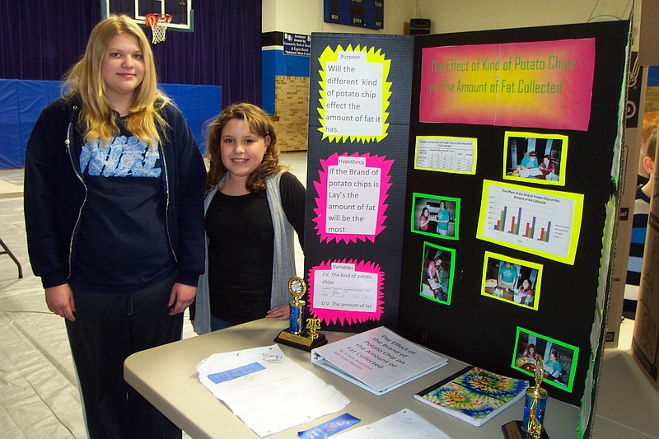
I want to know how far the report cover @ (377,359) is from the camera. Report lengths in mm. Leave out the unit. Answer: 2040
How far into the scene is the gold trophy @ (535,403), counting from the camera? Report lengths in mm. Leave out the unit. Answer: 1674
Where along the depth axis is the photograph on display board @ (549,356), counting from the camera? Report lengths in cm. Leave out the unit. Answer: 189.2
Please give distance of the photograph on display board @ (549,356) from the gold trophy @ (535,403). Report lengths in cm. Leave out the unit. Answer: 24.5
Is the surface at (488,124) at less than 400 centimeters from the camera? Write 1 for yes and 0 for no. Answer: 1
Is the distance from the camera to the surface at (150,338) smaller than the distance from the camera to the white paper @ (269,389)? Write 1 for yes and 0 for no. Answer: 0
